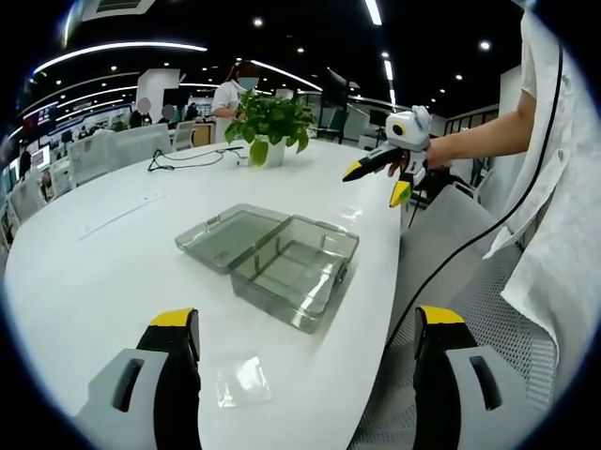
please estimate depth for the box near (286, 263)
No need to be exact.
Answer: 285 millimetres
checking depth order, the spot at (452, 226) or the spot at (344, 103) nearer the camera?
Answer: The spot at (452, 226)
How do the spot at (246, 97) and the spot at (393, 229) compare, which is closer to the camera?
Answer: The spot at (393, 229)
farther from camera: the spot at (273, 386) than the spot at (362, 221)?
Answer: Nope
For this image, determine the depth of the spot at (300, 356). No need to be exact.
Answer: 164 millimetres
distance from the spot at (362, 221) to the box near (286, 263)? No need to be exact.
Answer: 225 millimetres
